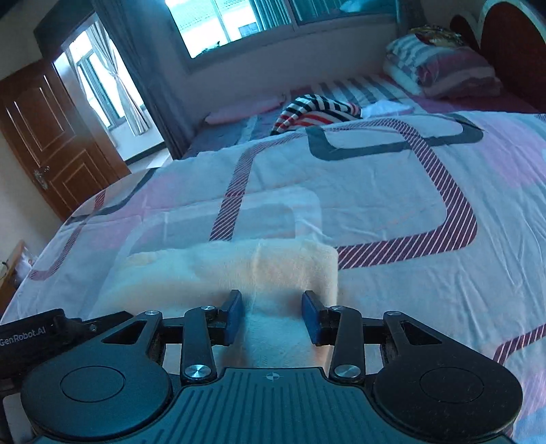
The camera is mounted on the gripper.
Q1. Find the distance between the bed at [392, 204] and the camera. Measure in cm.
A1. about 21.2cm

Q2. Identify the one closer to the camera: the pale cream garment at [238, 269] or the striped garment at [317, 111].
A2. the pale cream garment

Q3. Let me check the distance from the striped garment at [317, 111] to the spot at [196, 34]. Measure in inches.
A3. about 63.4in

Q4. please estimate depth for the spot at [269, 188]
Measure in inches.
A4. about 11.2in

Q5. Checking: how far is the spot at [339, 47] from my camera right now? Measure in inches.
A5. about 52.7in

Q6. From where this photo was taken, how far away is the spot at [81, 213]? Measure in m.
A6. about 0.434m

